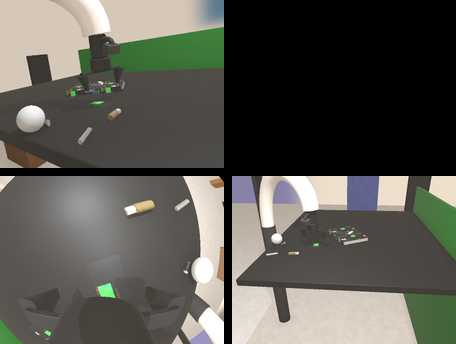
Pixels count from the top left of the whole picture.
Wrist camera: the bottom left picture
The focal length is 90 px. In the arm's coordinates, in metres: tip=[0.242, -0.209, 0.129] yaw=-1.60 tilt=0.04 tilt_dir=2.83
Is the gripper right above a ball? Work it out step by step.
Ball: at (202, 270)
Spot straight below the gripper: (102, 276)
Error right in the image ≈ 0.187 m
Error up in the image ≈ 0.022 m
Image right, in the arm's axes = (cos(yaw), sin(yaw)) = (cos(-1.60), sin(-1.60)) = (-0.029, -1.000)
Image up, in the arm's axes = (-sin(yaw), cos(yaw)) = (1.000, -0.029)
Move = error right · image right + error up · image up = 0.187 · (-0.029, -1.000) + 0.022 · (1.000, -0.029) = (0.017, -0.188) m
New position = tip + move = (0.242, -0.209) + (0.017, -0.188) = (0.259, -0.397) m
Length of the move = √(0.017² + (-0.188)²) = 0.189 m
Lined up (within 0.02 m)? 0.189 ≥ 0.02, so no
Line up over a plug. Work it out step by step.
Plug: at (139, 207)
Spot straight below the gripper: (102, 276)
Error right in the image ≈ 0.055 m
Error up in the image ≈ 0.108 m
Image right, in the arm's axes = (cos(yaw), sin(yaw)) = (cos(-1.60), sin(-1.60)) = (-0.029, -1.000)
Image up, in the arm's axes = (-sin(yaw), cos(yaw)) = (1.000, -0.029)
Move = error right · image right + error up · image up = 0.055 · (-0.029, -1.000) + 0.108 · (1.000, -0.029) = (0.106, -0.058) m
New position = tip + move = (0.242, -0.209) + (0.106, -0.058) = (0.348, -0.267) m
Length of the move = √(0.106² + (-0.058)²) = 0.121 m
Already lined up (within 0.02 m)? 0.121 ≥ 0.02, so no
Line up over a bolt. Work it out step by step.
Bolt: at (187, 268)
Spot straight below the gripper: (102, 276)
Error right in the image ≈ 0.177 m
Error up in the image ≈ 0.015 m
Image right, in the arm's axes = (cos(yaw), sin(yaw)) = (cos(-1.60), sin(-1.60)) = (-0.029, -1.000)
Image up, in the arm's axes = (-sin(yaw), cos(yaw)) = (1.000, -0.029)
Move = error right · image right + error up · image up = 0.177 · (-0.029, -1.000) + 0.015 · (1.000, -0.029) = (0.010, -0.177) m
New position = tip + move = (0.242, -0.209) + (0.010, -0.177) = (0.252, -0.386) m
Length of the move = √(0.010² + (-0.177)²) = 0.177 m
Already lined up (within 0.02 m)? 0.177 ≥ 0.02, so no
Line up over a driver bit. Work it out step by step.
Driver bit: at (181, 204)
Spot straight below the gripper: (102, 276)
Error right in the image ≈ 0.150 m
Error up in the image ≈ 0.140 m
Image right, in the arm's axes = (cos(yaw), sin(yaw)) = (cos(-1.60), sin(-1.60)) = (-0.029, -1.000)
Image up, in the arm's axes = (-sin(yaw), cos(yaw)) = (1.000, -0.029)
Move = error right · image right + error up · image up = 0.150 · (-0.029, -1.000) + 0.140 · (1.000, -0.029) = (0.136, -0.154) m
New position = tip + move = (0.242, -0.209) + (0.136, -0.154) = (0.378, -0.363) m
Length of the move = √(0.136² + (-0.154)²) = 0.205 m
Already lined up (within 0.02 m)? 0.205 ≥ 0.02, so no
